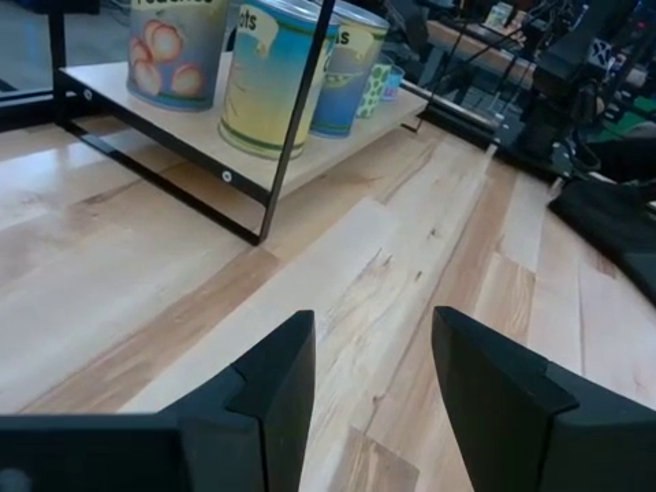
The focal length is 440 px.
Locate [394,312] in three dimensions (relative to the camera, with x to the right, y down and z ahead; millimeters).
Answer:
(46, 46, 309)

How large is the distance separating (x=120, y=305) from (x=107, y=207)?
0.297 feet

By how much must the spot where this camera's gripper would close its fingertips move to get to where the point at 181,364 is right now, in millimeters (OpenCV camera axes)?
(-86, 40, 115)

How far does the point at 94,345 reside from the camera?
0.22 meters

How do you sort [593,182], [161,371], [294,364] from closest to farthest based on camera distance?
[294,364]
[161,371]
[593,182]

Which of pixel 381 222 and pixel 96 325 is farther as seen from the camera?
pixel 381 222

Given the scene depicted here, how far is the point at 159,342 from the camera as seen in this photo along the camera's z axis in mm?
230

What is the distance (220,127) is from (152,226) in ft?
0.30

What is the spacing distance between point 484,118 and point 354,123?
377 mm

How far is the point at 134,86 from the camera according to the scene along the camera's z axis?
0.34 metres

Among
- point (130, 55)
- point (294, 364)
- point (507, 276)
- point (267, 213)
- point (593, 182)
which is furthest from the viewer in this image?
point (593, 182)

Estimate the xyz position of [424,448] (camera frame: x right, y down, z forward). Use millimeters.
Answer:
(51, 107, 230)

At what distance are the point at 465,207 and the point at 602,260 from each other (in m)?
0.17

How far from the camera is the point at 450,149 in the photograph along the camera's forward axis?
0.62m

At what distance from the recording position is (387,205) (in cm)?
43.1

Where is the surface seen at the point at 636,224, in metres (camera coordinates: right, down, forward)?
(0.397, -0.027, 0.562)

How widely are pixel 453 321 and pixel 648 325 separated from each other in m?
0.42

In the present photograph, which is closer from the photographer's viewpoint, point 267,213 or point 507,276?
point 267,213

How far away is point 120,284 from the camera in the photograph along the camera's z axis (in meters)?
0.25

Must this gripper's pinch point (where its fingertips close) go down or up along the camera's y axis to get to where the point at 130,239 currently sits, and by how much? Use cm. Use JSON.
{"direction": "up", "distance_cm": 2.4}

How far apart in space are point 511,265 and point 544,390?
14.97 inches

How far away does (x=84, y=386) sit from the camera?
200mm

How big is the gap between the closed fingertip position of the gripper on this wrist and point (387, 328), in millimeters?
190

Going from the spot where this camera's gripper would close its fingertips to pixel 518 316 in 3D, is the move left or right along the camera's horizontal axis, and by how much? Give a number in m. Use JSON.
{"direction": "right", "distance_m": 0.142}

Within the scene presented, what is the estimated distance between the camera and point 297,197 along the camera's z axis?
38.9cm

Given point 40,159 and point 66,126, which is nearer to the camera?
point 40,159

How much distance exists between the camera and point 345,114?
1.262 ft
